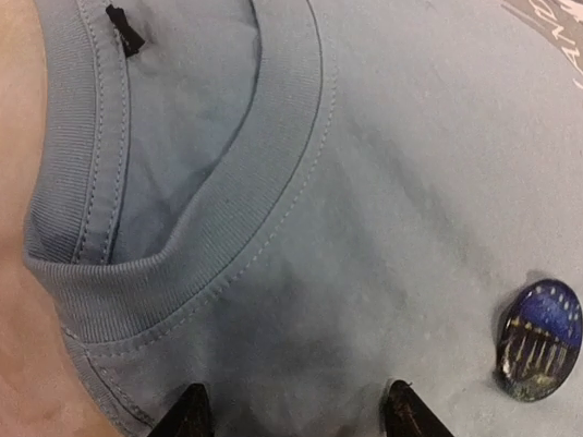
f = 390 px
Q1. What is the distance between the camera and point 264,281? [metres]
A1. roughly 0.100 m

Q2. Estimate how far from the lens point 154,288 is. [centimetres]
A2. roughly 9.4 cm

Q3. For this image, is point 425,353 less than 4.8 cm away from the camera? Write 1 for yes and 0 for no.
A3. 0

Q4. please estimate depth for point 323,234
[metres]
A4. roughly 0.104 m

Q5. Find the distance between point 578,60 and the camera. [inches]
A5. roughly 5.5 in

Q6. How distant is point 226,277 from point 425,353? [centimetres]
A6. roughly 6.1 cm

